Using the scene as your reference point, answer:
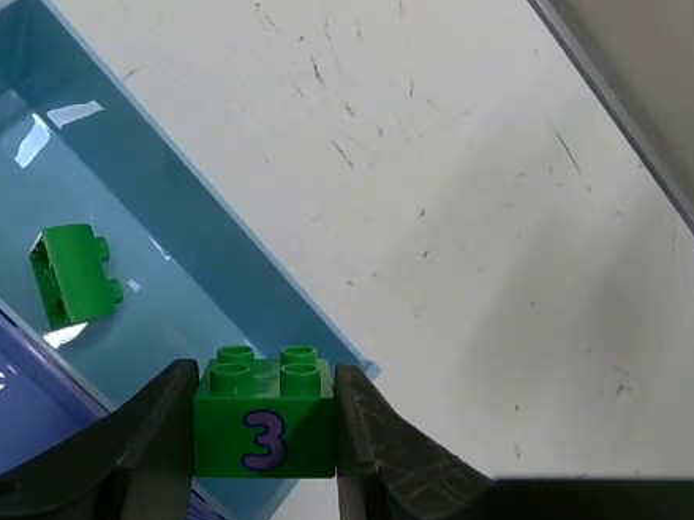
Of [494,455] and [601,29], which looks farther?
[601,29]

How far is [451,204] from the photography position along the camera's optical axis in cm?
35.9

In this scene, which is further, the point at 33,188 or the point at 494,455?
the point at 494,455

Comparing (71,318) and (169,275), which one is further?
(169,275)

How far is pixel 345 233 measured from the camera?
31.6 cm

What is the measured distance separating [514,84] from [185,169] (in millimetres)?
267

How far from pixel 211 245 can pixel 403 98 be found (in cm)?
16.8

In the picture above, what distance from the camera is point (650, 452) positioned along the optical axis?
1.386 ft

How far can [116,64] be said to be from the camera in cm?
26.5

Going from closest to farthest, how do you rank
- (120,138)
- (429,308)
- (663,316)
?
(120,138), (429,308), (663,316)

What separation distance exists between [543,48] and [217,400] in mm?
371

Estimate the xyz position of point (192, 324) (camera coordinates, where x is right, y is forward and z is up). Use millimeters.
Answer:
(-67, 260, -28)

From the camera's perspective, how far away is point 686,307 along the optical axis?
1.539ft

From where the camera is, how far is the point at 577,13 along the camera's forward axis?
508 mm

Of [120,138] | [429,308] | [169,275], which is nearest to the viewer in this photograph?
[120,138]

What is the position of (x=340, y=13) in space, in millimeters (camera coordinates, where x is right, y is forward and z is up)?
(-4, 337, 129)

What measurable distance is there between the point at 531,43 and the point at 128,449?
0.399m

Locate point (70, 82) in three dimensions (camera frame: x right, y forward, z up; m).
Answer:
(-0.093, 0.205, 0.060)

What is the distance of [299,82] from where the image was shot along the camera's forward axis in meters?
0.315

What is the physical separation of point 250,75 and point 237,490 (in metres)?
0.193

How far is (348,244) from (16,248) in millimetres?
155

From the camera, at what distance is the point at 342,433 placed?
0.389ft

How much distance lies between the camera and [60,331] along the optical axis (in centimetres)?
23.0
